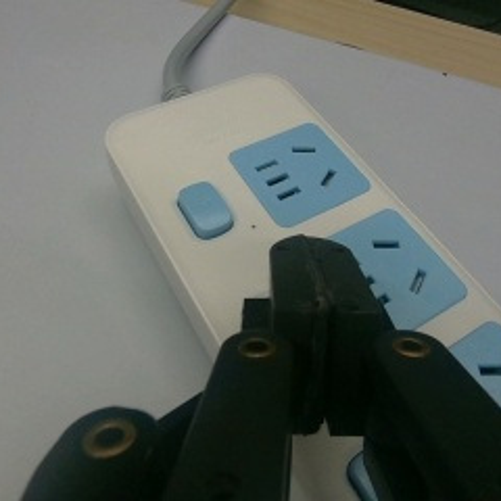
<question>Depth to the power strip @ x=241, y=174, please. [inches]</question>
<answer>about 5.5 in</answer>
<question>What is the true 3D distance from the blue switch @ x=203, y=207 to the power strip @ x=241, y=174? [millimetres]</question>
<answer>about 18 mm</answer>
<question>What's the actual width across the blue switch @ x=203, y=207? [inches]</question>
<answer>about 0.5 in</answer>
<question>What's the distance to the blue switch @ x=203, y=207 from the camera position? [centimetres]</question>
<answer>about 12.9 cm</answer>
